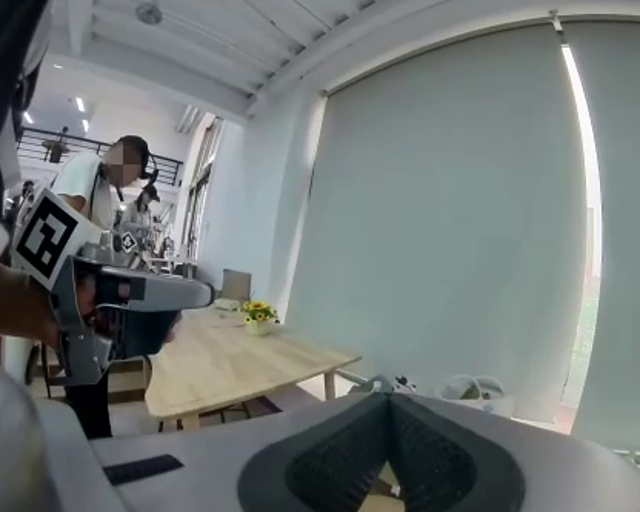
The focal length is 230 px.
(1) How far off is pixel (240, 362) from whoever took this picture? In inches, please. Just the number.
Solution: 31.9
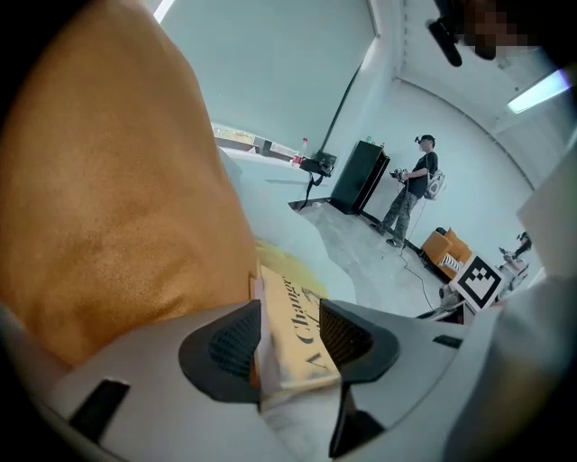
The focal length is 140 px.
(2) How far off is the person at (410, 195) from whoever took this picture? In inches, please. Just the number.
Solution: 53.4
